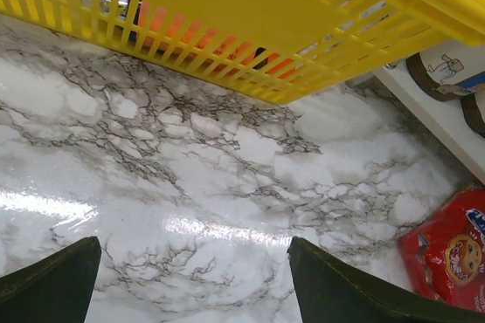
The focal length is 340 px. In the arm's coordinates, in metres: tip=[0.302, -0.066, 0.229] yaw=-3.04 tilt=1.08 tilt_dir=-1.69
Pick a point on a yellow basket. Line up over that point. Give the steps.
Yellow basket: at (276, 45)
Spot straight below the gripper: (122, 251)
Offset right in the image ≈ 0.105 m
Offset up in the image ≈ 0.175 m
Image right, in the arm's axes = (cos(yaw), sin(yaw)) = (cos(-3.04), sin(-3.04)) = (-0.995, -0.101)
Image up, in the arm's axes = (-sin(yaw), cos(yaw)) = (0.101, -0.995)
Move = offset right × image right + offset up × image up = 0.105 × (-0.995, -0.101) + 0.175 × (0.101, -0.995) = (-0.087, -0.185) m
New position = tip + move = (0.302, -0.066) + (-0.087, -0.185) = (0.215, -0.251) m
Distance to move = √((-0.087)² + (-0.185)²) = 0.204 m
Lined up before moving (within 0.02 m)? 0.204 ≥ 0.02, so no
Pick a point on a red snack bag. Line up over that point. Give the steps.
Red snack bag: at (443, 250)
Spot straight below the gripper: (122, 251)
Offset right in the image ≈ 0.392 m
Offset up in the image ≈ 0.001 m
Image right, in the arm's axes = (cos(yaw), sin(yaw)) = (cos(-3.04), sin(-3.04)) = (-0.995, -0.101)
Image up, in the arm's axes = (-sin(yaw), cos(yaw)) = (0.101, -0.995)
Move = offset right × image right + offset up × image up = 0.392 × (-0.995, -0.101) + 0.001 × (0.101, -0.995) = (-0.390, -0.041) m
New position = tip + move = (0.302, -0.066) + (-0.390, -0.041) = (-0.088, -0.107) m
Distance to move = √((-0.390)² + (-0.041)²) = 0.392 m
Lined up before moving (within 0.02 m)? 0.392 ≥ 0.02, so no
